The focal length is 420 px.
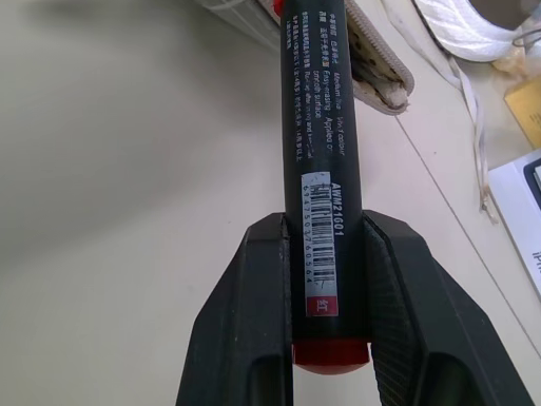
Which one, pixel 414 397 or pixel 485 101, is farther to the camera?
pixel 485 101

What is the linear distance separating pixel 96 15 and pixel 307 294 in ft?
0.545

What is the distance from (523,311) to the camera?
0.317 m

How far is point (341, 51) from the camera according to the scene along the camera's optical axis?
0.319ft

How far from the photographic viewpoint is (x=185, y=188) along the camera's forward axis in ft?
0.599

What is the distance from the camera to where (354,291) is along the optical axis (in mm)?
82

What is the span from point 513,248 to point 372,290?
31.5cm

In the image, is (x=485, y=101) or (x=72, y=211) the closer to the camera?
(x=72, y=211)

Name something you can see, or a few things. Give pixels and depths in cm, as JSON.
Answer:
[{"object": "red marker", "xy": [312, 149], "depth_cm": 8.9}]

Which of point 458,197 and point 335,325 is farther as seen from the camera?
point 458,197

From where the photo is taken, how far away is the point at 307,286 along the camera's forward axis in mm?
82

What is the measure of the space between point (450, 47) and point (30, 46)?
1.105 feet

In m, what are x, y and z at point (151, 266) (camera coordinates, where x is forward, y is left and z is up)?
(0.164, 0.046, -0.025)

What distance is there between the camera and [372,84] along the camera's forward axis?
0.540 ft

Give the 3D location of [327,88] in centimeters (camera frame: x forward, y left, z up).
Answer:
(9.3, -1.3, 2.6)

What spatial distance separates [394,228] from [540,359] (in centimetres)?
31.1

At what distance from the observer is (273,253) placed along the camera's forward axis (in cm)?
7.3

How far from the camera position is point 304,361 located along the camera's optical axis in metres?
0.081
